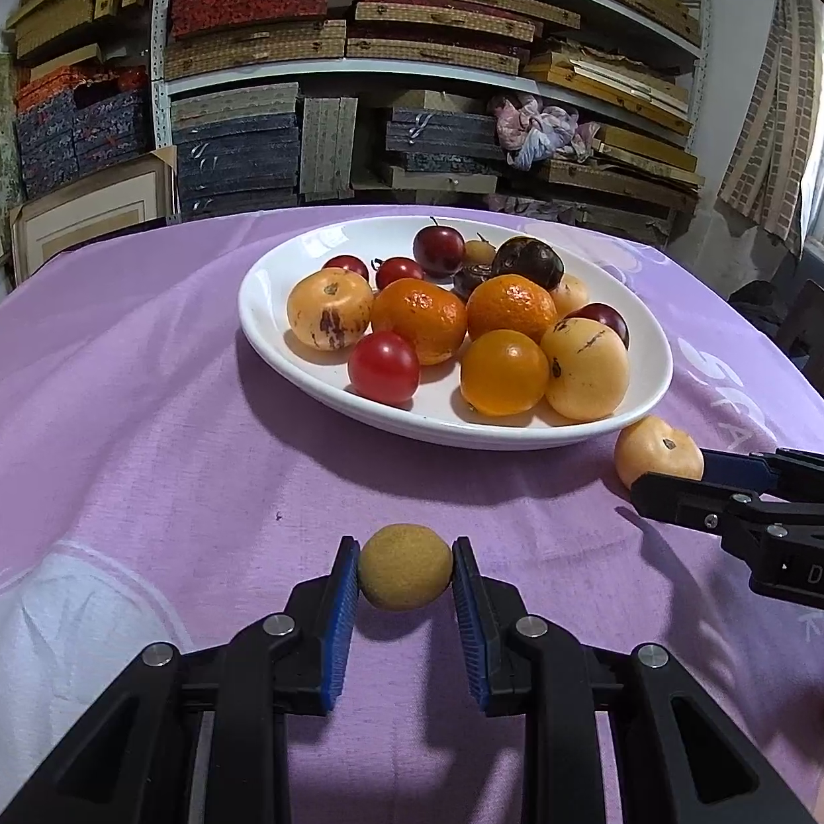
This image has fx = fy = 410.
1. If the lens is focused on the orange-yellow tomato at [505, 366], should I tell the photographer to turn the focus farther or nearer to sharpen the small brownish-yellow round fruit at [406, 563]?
nearer
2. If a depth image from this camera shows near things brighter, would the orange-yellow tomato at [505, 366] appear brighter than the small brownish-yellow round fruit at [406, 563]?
no
